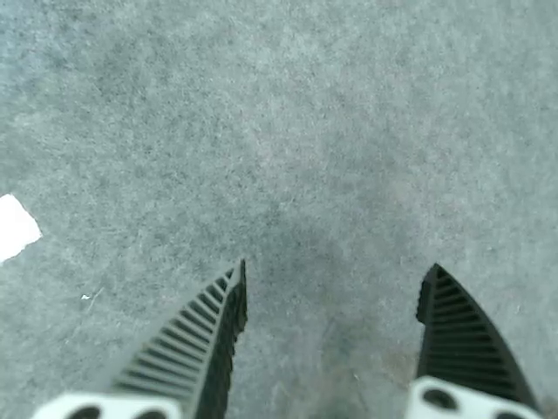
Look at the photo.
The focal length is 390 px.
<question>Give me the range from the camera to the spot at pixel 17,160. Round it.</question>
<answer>15 cm, roughly.</answer>
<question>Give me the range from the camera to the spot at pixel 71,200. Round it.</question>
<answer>16 cm, roughly.</answer>
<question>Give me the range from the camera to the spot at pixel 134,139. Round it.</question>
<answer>16 cm, roughly.</answer>
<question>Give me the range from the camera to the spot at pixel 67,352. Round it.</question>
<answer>16 cm, roughly.</answer>
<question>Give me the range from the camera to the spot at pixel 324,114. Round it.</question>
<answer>19 cm, roughly.</answer>
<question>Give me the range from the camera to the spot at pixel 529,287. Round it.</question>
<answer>23 cm, roughly.</answer>
